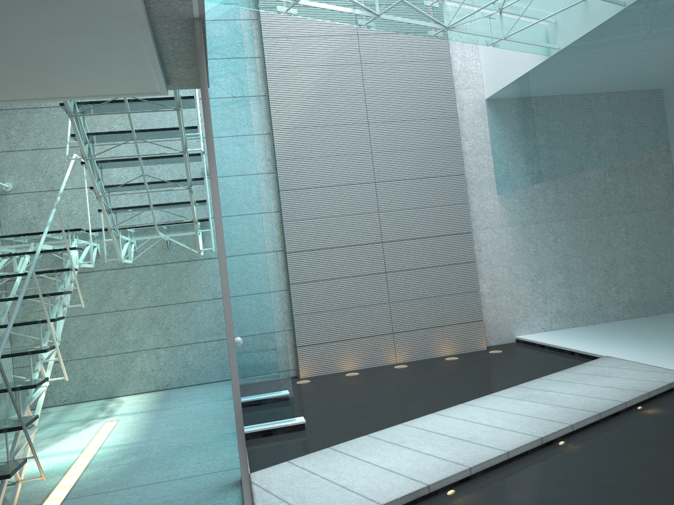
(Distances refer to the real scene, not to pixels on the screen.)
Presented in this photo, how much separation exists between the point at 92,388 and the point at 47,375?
2.03 metres

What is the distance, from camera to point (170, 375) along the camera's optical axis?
5.64 meters

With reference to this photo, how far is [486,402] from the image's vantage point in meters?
3.90

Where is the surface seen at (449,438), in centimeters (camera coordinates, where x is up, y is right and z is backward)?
(-115, 63, -325)

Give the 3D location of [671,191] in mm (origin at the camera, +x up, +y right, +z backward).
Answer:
(489, 3964, -6909)

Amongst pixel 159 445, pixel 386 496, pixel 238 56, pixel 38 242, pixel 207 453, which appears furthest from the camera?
pixel 38 242

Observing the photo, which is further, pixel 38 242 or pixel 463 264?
pixel 463 264

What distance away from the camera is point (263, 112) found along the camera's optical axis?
601 cm

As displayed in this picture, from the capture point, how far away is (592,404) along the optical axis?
3582mm

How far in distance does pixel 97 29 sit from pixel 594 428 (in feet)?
10.5

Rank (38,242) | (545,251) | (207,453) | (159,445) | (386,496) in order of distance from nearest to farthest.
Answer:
(386,496), (207,453), (159,445), (38,242), (545,251)

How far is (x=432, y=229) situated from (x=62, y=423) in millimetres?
3830

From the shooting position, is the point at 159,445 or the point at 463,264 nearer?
the point at 159,445

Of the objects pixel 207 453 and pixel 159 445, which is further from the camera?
pixel 159 445

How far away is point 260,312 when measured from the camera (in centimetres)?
399

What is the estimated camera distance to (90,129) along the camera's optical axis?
5651 millimetres

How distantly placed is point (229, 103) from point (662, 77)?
298 cm

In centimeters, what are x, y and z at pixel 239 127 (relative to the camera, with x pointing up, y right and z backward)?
(73, -68, -405)

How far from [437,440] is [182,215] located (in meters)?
3.54

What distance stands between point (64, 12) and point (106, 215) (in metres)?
2.49

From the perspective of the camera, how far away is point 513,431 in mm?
3247

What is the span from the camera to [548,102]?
17.5ft

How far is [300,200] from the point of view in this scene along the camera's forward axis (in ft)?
19.2
